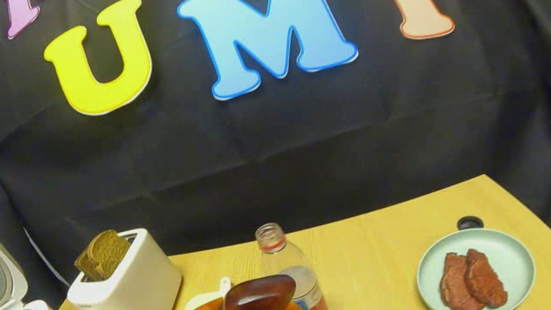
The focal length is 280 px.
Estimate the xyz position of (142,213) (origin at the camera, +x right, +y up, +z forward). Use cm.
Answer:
(-36.3, -17.8, 68.4)

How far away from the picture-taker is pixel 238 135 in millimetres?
638

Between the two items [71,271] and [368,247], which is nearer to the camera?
[368,247]

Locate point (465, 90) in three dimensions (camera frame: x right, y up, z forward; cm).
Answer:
(49.7, 20.0, 58.0)

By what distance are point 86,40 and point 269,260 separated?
723mm

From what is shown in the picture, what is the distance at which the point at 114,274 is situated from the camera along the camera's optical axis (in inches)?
13.74

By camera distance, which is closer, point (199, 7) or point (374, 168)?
point (199, 7)

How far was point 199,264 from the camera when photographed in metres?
0.589

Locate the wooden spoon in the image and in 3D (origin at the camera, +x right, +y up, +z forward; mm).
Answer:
(253,308), at (-7, -63, 87)

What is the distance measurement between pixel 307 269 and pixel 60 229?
82.1 centimetres

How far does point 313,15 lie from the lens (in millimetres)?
563

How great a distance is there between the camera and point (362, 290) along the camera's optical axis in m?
0.391

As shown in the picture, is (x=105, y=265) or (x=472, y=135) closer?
(x=105, y=265)

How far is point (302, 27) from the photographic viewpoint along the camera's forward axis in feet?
1.881

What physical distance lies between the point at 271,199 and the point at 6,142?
2.832ft

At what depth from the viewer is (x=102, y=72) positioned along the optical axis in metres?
0.575

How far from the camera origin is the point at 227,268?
1.802 ft

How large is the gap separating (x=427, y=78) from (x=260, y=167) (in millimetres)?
486
